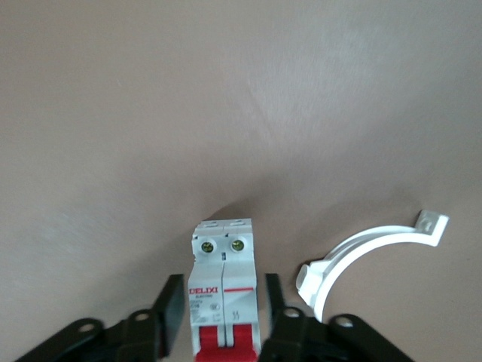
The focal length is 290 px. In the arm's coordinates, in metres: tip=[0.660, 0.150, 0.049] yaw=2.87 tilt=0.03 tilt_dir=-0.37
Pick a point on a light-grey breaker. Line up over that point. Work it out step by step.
Light-grey breaker: at (224, 283)
Spot straight below the gripper: (223, 288)
Offset right in the picture ≈ 0.002 m
Offset up in the picture ≈ 0.010 m
Picture right, in the arm's axes = (cos(yaw), sin(yaw)) = (cos(2.87), sin(2.87)) = (-0.963, 0.268)
Picture up, in the arm's axes = (-sin(yaw), cos(yaw)) = (-0.268, -0.963)
Move = offset right * picture right + offset up * picture up = 0.002 * (-0.963, 0.268) + 0.010 * (-0.268, -0.963) = (-0.005, -0.009) m
Target = tip + move = (0.660, 0.150) + (-0.005, -0.009) = (0.655, 0.141) m
Length of the move = sqrt((-0.005)^2 + (-0.009)^2) = 0.010 m
Already lined up (within 0.02 m)? 0.010 < 0.02, so yes
